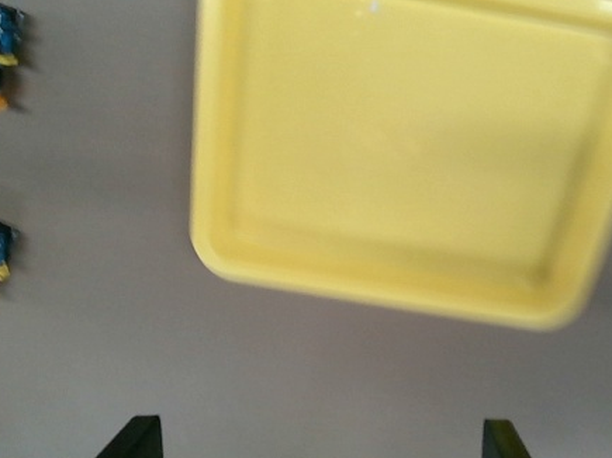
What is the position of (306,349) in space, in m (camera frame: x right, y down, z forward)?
(0.001, 0.115, 0.522)

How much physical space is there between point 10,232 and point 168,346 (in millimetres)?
172

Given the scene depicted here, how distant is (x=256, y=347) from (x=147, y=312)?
108 millimetres

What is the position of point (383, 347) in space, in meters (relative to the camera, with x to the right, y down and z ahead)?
(0.074, 0.113, 0.511)

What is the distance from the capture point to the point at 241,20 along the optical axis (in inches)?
16.01

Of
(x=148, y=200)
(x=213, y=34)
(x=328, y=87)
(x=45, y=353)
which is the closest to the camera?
(x=213, y=34)

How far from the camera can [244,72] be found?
426 millimetres

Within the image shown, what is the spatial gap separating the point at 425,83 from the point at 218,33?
15.6 centimetres

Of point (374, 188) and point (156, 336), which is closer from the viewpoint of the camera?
point (374, 188)

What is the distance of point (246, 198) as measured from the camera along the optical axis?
1.535ft

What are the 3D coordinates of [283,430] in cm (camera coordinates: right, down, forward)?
(-2.3, 20.9, 56.6)

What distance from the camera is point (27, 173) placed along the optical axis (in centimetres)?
48.7

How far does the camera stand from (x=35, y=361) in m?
0.57

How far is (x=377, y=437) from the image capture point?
55.5 cm

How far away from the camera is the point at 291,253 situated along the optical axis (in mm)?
481

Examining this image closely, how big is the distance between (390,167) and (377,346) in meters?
0.17

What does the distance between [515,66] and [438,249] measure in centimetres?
16.2

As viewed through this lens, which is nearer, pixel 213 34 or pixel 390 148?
pixel 213 34

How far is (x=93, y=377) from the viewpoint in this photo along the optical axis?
569 mm

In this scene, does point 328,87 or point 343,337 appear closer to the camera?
point 328,87

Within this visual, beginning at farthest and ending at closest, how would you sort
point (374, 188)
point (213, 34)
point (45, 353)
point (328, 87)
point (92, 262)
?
point (45, 353) > point (92, 262) > point (374, 188) > point (328, 87) > point (213, 34)

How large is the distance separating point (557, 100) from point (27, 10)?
0.41 metres

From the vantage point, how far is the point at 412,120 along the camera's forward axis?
42.4 centimetres
